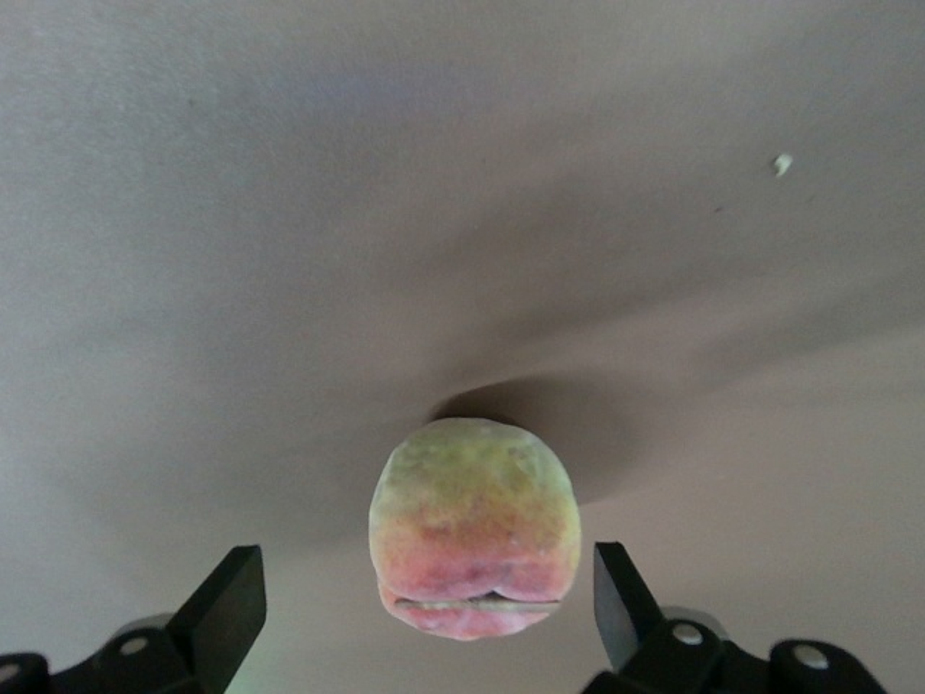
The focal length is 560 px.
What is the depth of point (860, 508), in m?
0.234
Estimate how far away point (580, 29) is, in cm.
13.5
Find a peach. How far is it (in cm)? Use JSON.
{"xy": [474, 529], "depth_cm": 18.0}
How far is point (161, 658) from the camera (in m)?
0.099
